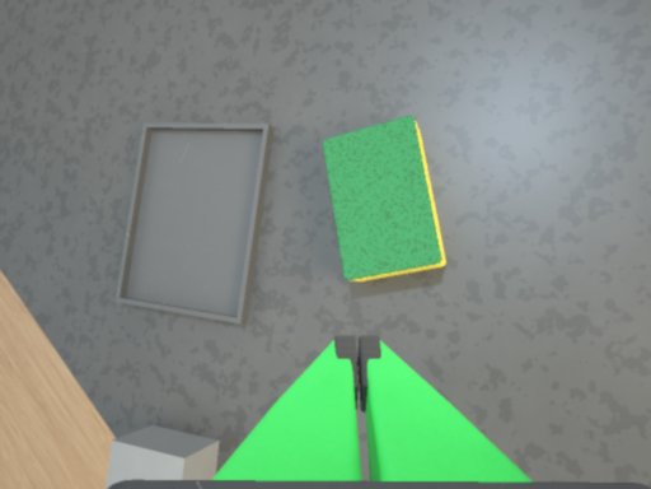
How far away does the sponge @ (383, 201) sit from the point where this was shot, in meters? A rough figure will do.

Depth: 0.33 meters.

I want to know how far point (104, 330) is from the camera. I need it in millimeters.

Roughly 437 millimeters from the viewpoint.

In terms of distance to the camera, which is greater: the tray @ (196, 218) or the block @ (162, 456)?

The farther one is the tray.

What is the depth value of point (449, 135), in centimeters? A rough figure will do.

Roughly 35 centimeters.

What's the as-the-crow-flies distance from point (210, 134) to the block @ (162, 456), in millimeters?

265 millimeters

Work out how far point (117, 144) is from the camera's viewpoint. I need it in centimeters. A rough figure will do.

Close to 46 centimeters.

